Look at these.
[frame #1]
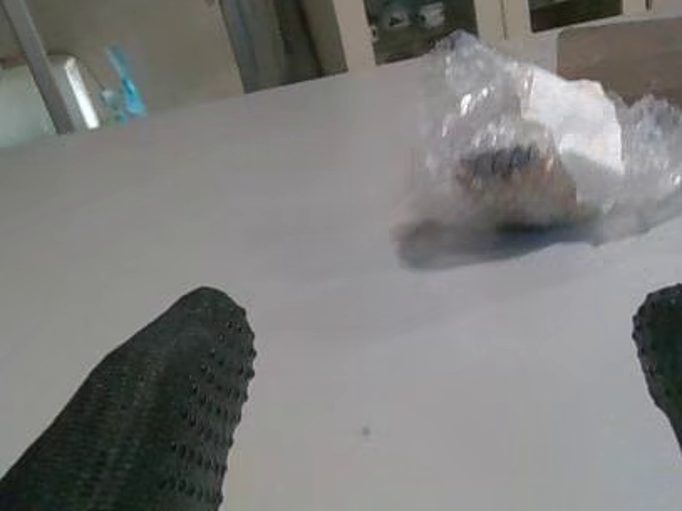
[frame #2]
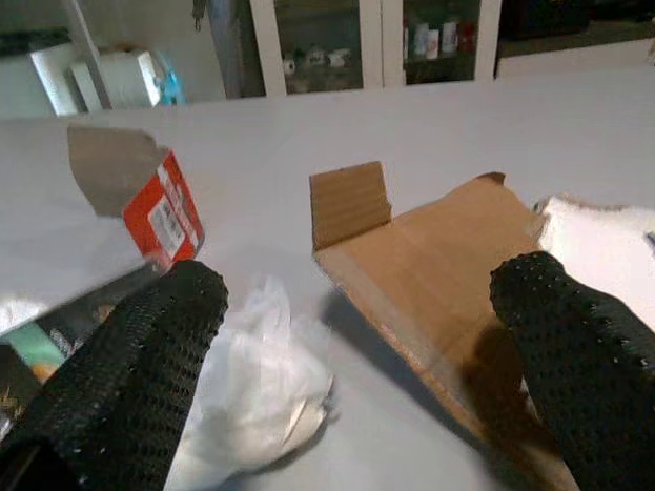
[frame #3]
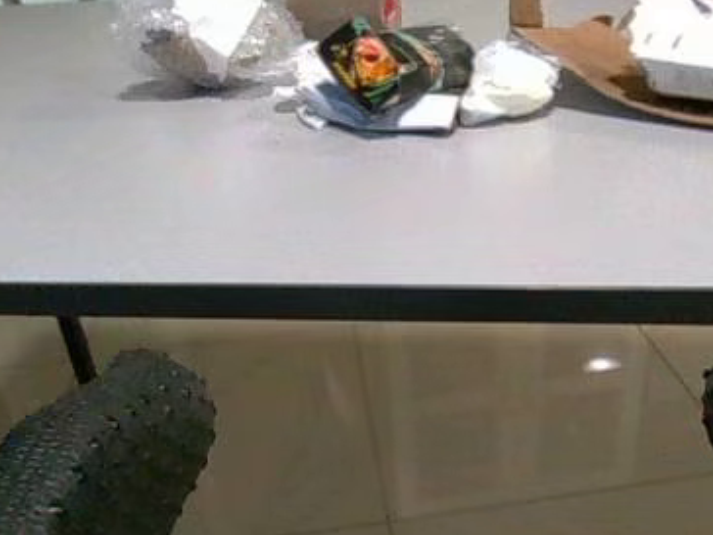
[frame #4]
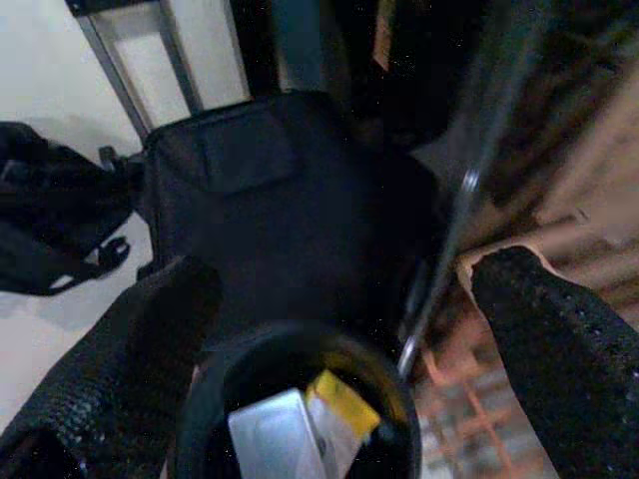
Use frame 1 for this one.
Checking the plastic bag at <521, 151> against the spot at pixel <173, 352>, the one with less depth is the spot at pixel <173, 352>.
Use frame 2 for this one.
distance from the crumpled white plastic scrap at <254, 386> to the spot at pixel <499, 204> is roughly 162mm
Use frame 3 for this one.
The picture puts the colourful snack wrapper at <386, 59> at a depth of 415mm.
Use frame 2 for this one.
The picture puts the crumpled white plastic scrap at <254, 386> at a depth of 125mm.
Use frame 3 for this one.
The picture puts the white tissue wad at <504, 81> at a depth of 432mm.
